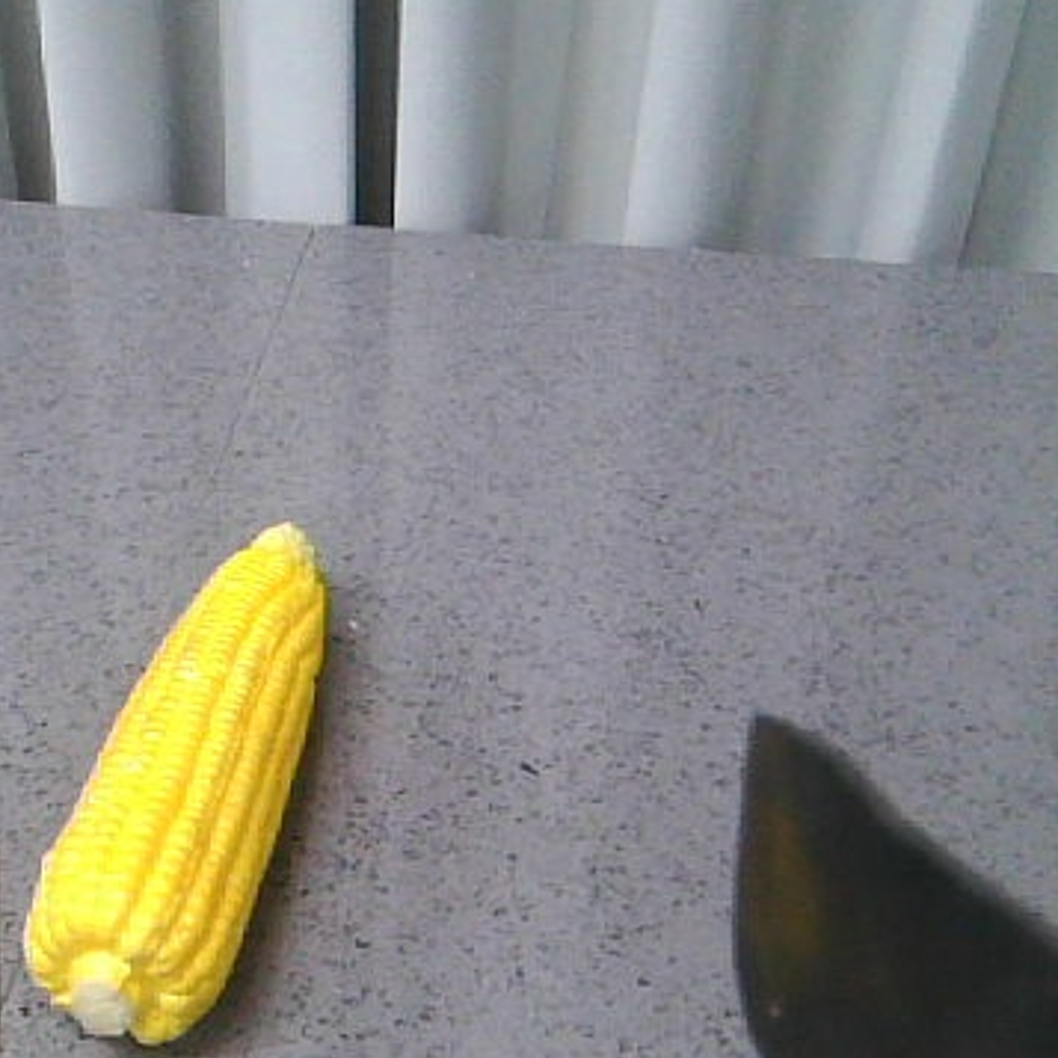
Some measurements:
1. open gripper how much for the corn?
The corn is approximately 0.049 metres in width.
2. Find the depth of the corn.
The camera sees the corn at a depth of 0.351 metres.
